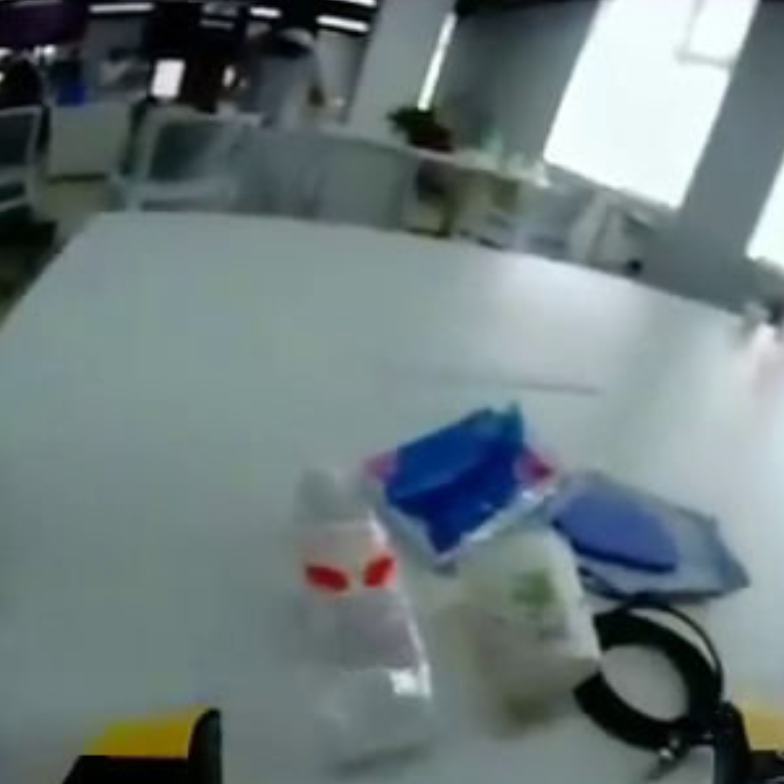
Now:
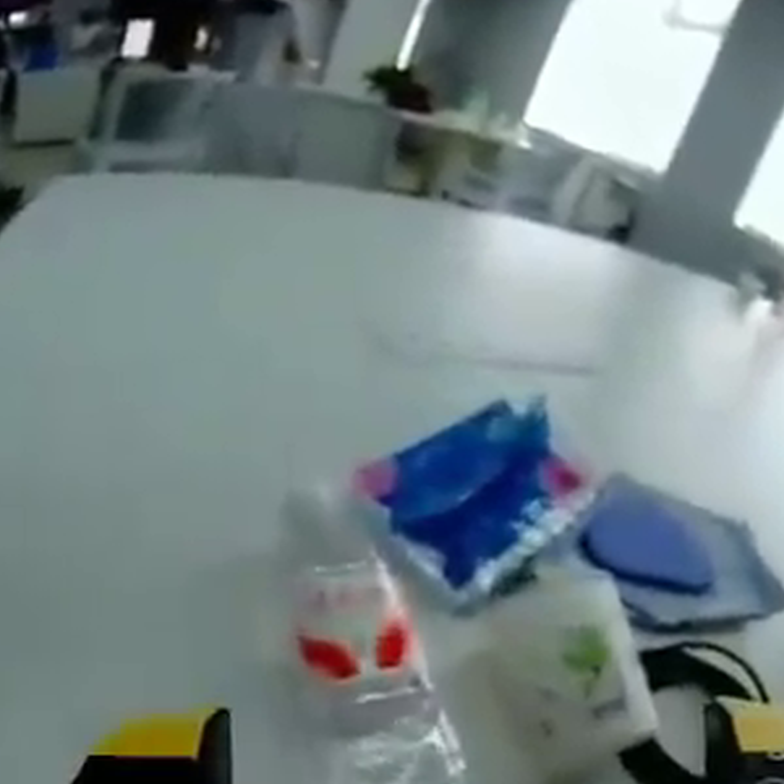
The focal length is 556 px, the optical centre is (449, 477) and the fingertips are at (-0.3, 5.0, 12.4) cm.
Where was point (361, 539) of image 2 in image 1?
[363, 510]
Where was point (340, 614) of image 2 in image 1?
[340, 567]
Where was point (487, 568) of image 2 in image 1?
[467, 539]
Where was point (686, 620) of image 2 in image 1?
[646, 591]
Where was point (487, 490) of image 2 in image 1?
[469, 475]
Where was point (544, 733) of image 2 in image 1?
[500, 656]
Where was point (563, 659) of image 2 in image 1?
[514, 596]
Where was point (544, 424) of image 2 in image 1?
[520, 425]
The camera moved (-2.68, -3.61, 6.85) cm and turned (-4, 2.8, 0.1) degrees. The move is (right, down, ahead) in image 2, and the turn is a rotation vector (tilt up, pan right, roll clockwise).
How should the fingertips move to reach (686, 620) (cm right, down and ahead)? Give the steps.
In image 1: (646, 591)
Lens distortion: too large to triangulate
Depth ≈ 33.0 cm
Right of the camera ≈ 15.3 cm
Down from the camera ≈ 9.3 cm
From the fingertips = (right, down, depth) - fingertips = (15.3, 9.3, 33.0) - (-0.3, 5.0, 12.4) = (15.6, 4.3, 20.6) cm
If I closed now, would that point be between the fingertips? no
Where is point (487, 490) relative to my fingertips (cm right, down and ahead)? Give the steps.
In image 1: (469, 475)
Lens distortion: small
Corrected for the turn = (469, 475) rotated by (4, -2.8, -0.1) degrees = (442, 436)
Shift in y = 436 - 490 = -54 px
Pixels from centre = 436 - 477 = -41 px
Depth = (focal length × move down - pixels from centre × move ahead) / shift = (556 × (-3.61) - (-41) × 6.85) / (-54) = (-2007.16 - (-280.85)) / (-54) = -1726.31 / (-54) = 32.0 cm
Right of the camera = (x - centre x) × depth / focal length = (487 - 449) × 32.0 / 556 = 2.2 cm
Down from the camera = (y - centre y) × depth / focal length = (490 - 477) × 32.0 / 556 = 0.7 cm
From the fingertips = (right, down, depth) - fingertips = (2.2, 0.7, 32.0) - (-0.3, 5.0, 12.4) = (2.5, -4.3, 19.6) cm
If I closed now, would that point be between the fingertips? no
